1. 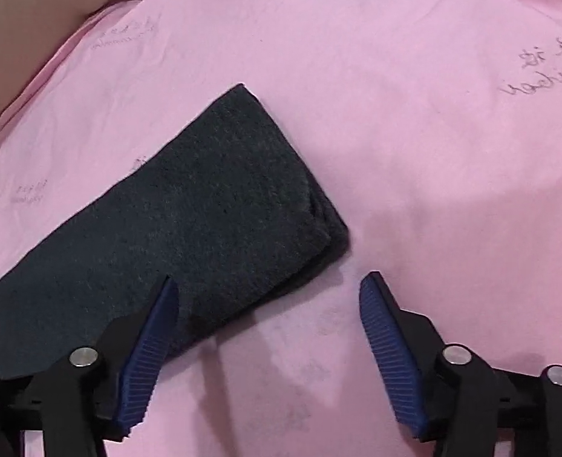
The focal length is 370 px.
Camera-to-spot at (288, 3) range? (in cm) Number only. 22.7
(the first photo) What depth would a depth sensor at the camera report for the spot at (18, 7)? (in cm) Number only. 32.5
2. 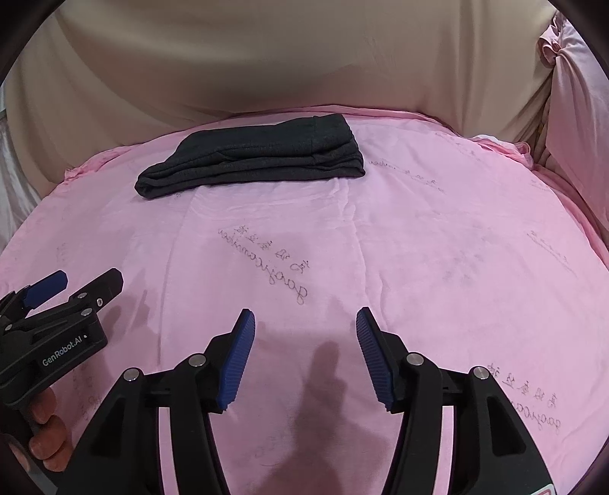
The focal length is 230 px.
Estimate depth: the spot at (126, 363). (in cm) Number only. 12.0
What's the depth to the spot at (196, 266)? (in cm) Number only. 18.3
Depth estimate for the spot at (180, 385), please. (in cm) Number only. 6.1
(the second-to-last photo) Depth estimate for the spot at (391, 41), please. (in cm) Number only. 17.1
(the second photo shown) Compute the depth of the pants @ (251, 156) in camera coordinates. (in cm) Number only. 27.1
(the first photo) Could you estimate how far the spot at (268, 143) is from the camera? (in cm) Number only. 17.0
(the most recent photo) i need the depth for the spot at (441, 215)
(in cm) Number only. 21.2
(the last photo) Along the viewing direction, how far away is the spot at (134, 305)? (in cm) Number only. 15.5
